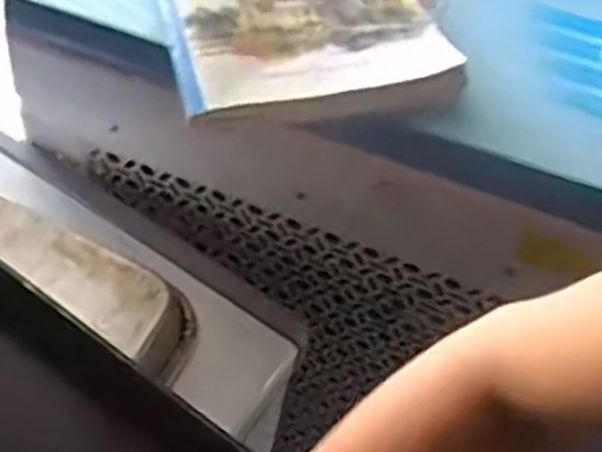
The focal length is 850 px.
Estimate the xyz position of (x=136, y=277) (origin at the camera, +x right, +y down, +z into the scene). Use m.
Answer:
(-0.111, 0.034, 0.561)

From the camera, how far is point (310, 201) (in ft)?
1.987

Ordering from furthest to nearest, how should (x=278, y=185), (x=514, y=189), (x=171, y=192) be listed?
1. (x=171, y=192)
2. (x=278, y=185)
3. (x=514, y=189)

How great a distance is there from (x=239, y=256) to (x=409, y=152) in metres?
0.215

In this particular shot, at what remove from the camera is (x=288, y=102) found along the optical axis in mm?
499

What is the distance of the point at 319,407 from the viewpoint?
84.4cm

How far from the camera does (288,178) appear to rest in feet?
1.945

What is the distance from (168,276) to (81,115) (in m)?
0.139

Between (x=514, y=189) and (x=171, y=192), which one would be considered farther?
(x=171, y=192)

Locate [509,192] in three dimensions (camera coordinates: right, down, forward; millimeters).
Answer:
(126, -21, 536)

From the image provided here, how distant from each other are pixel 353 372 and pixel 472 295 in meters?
0.189

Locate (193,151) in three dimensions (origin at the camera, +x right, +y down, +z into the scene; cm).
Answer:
(-7.8, -5.4, 60.7)

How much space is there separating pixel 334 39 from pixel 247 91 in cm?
8.0

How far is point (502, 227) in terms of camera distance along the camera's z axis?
0.560 m

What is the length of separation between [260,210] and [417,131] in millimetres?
164

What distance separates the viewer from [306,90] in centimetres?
50.4

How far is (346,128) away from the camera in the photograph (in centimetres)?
53.2

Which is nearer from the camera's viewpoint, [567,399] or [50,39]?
[567,399]

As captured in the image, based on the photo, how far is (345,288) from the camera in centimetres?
68.0

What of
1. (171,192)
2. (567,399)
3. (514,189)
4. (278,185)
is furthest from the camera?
(171,192)

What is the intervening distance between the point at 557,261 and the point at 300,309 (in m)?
0.238

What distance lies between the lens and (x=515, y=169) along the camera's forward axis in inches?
20.43
